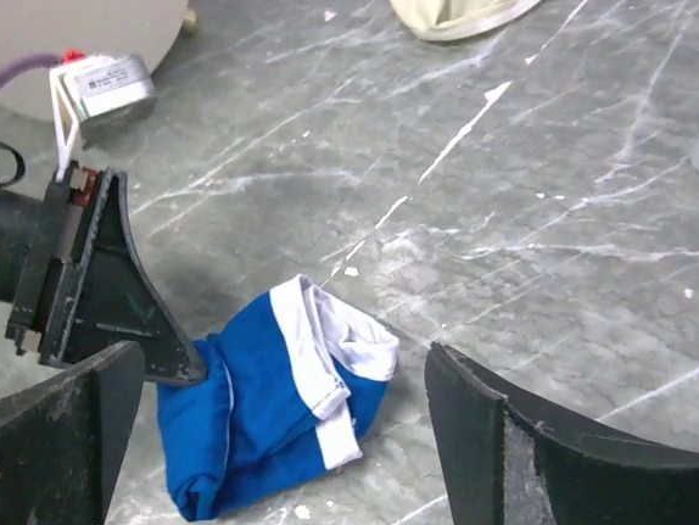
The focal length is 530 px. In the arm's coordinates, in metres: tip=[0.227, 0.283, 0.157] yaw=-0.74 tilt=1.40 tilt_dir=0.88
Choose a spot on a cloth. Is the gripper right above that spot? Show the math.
Cloth: pixel (262, 426)
Spot straight below the gripper: (384, 464)
Error right in the picture: about -0.057 m
Error up in the picture: about 0.017 m
Picture right, in the arm's axes = (cos(yaw), sin(yaw)) = (cos(-0.74), sin(-0.74)) = (0.738, -0.674)
Picture up, in the arm's axes = (-sin(yaw), cos(yaw)) = (0.674, 0.738)
Move = error right * picture right + error up * picture up = -0.057 * (0.738, -0.674) + 0.017 * (0.674, 0.738) = (-0.031, 0.051) m
Target = tip + move = (0.227, 0.283) + (-0.031, 0.051) = (0.196, 0.334) m
Distance to move = sqrt((-0.031)^2 + 0.051^2) = 0.060 m
Lined up (within 0.02 m)? 0.060 >= 0.02, so no
